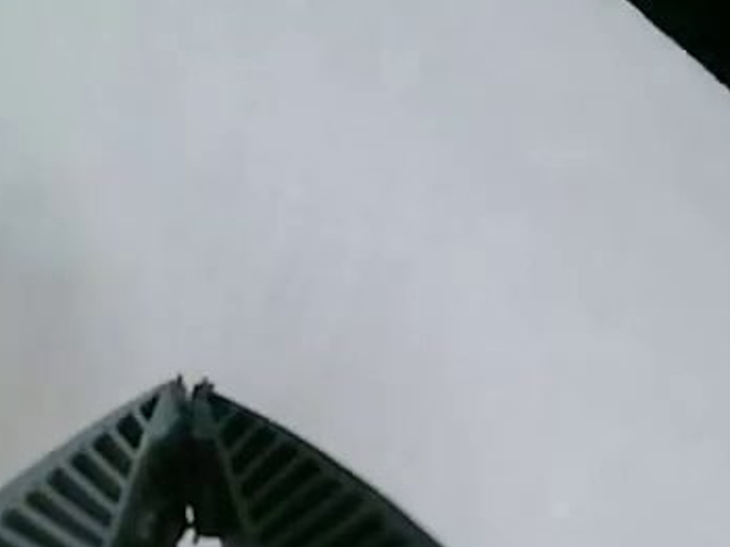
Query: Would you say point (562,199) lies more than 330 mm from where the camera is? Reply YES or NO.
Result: NO
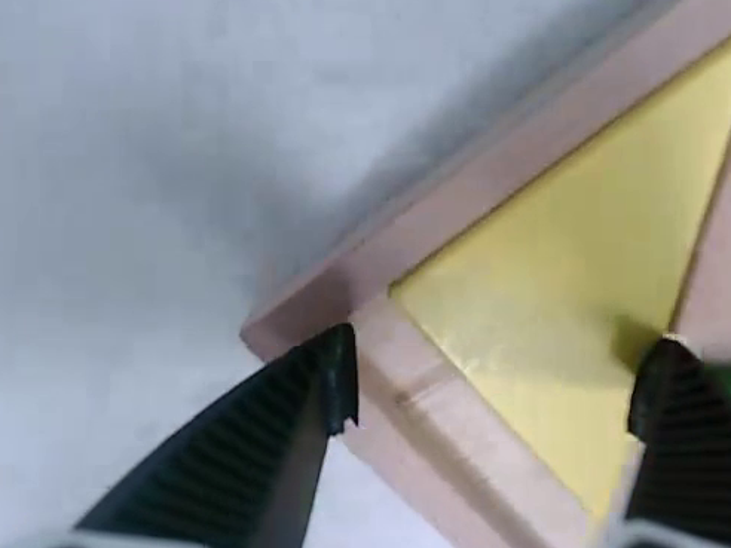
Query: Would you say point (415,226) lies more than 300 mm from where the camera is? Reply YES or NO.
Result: NO
